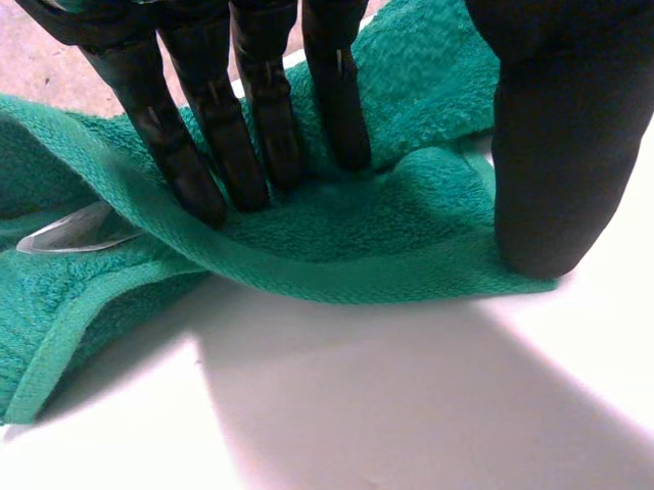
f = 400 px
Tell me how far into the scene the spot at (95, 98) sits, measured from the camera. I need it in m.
0.552
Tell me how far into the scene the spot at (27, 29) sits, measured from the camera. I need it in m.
0.495
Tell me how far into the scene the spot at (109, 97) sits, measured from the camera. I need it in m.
0.558
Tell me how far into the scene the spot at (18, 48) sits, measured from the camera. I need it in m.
0.499
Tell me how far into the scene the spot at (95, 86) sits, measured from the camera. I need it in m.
0.547
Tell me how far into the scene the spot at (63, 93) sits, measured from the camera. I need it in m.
0.535
